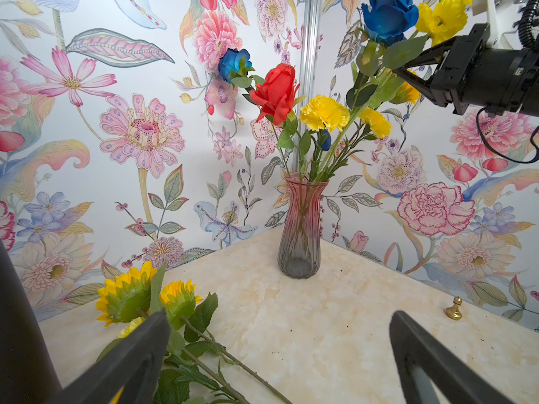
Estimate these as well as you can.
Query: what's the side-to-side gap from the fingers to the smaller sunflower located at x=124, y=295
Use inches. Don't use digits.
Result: Left eight inches
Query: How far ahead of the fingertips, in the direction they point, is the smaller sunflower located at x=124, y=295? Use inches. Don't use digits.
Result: Six inches
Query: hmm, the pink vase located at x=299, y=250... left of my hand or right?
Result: Right
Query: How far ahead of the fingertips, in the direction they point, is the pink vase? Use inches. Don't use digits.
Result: Thirteen inches
